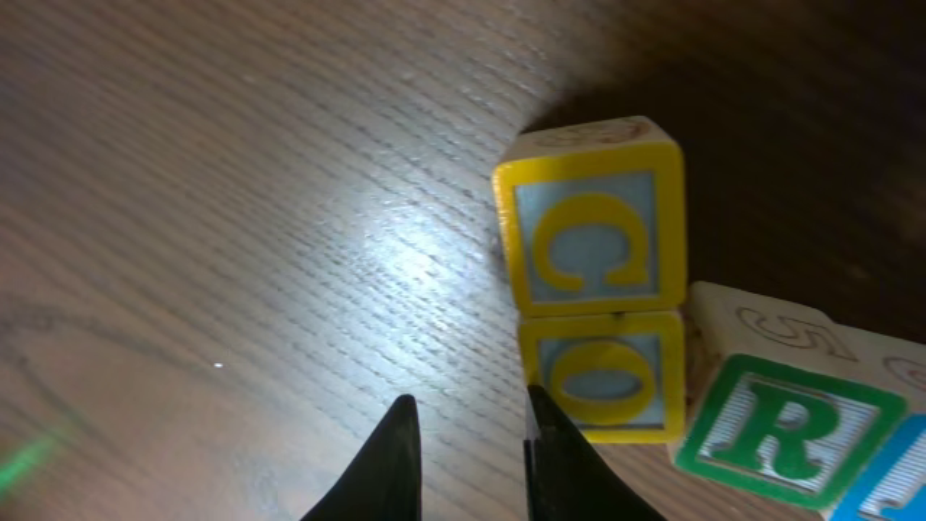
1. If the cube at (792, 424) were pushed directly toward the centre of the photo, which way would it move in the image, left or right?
Left
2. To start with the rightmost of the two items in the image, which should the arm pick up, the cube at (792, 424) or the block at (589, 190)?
The cube
